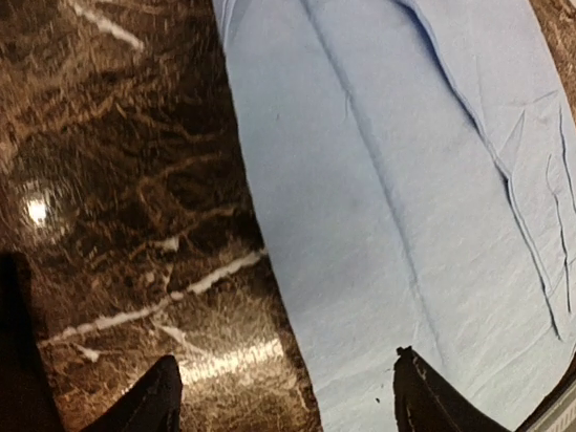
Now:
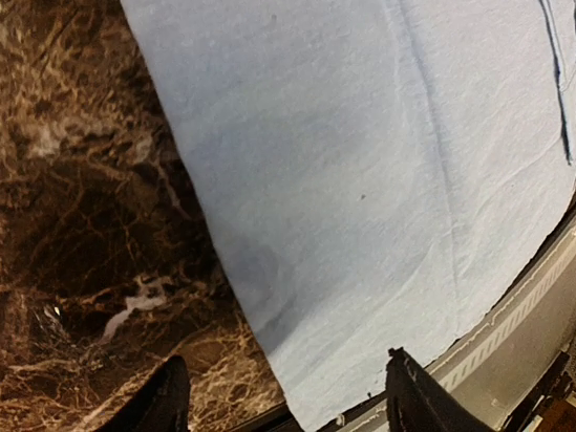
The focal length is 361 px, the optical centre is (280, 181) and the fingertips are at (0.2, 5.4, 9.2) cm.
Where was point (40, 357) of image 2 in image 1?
out of view
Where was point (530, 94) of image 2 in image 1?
[518, 310]
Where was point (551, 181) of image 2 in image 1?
[543, 360]
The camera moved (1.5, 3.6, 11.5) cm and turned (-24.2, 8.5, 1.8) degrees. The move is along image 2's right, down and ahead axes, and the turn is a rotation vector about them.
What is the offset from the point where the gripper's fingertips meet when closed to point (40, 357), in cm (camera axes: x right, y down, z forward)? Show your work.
Same point in image 1: out of view, so can't triangulate
Depth by eye ≈ 8.7 cm
Right of the camera ≈ -7.6 cm
Down from the camera ≈ 5.5 cm
From the fingertips = (right, down, depth) - fingertips = (-7.6, 5.5, 8.7) - (0.2, 5.4, 9.2) = (-7.8, 0.1, -0.5) cm
Between the fingers? no
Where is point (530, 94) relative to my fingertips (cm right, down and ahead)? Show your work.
Same point in image 1: (518, 310)
Lens distortion: too large to triangulate
Depth by eye ≈ 15.8 cm
Right of the camera ≈ 13.5 cm
Down from the camera ≈ -4.7 cm
From the fingertips = (right, down, depth) - fingertips = (13.5, -4.7, 15.8) - (0.2, 5.4, 9.2) = (13.3, -10.1, 6.6) cm
Between the fingers? no
